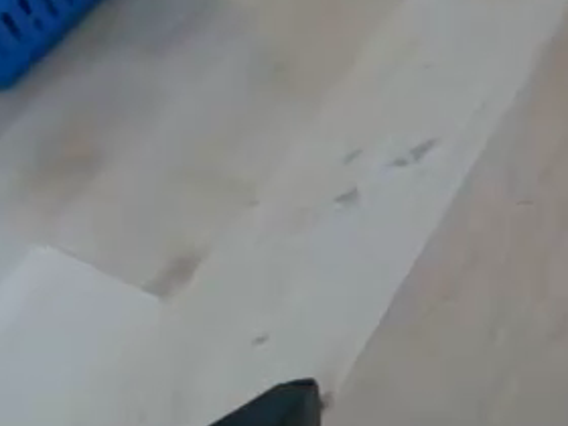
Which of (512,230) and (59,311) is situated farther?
(59,311)

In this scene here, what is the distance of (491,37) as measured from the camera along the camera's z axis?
16.3cm

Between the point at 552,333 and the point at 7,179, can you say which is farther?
the point at 7,179

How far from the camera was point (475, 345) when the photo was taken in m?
0.115

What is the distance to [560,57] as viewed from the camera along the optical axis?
0.150 m

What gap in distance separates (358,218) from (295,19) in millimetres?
79

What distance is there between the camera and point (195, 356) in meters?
0.138

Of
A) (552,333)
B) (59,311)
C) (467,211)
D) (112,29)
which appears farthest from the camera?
(112,29)

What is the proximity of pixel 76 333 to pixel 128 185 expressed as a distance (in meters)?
0.042

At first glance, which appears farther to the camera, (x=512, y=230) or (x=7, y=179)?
(x=7, y=179)

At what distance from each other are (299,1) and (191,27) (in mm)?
34

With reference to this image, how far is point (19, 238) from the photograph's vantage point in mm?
181

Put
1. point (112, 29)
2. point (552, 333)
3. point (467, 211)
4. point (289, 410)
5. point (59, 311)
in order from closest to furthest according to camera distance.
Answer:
point (289, 410) → point (552, 333) → point (467, 211) → point (59, 311) → point (112, 29)

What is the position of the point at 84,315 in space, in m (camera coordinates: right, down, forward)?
(-0.043, 0.023, 0.156)

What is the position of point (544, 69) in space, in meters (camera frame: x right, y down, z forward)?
(0.061, -0.034, 0.150)

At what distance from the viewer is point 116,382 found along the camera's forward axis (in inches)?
5.56

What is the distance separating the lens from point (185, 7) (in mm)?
221

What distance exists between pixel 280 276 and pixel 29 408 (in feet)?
0.191

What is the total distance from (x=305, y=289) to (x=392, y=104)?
53 millimetres

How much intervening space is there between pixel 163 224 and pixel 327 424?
0.069 m

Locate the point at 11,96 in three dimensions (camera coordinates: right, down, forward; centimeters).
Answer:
(-8.0, -3.4, 22.3)

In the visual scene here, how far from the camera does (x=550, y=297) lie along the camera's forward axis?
11.4 centimetres

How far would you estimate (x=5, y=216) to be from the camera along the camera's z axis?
188mm
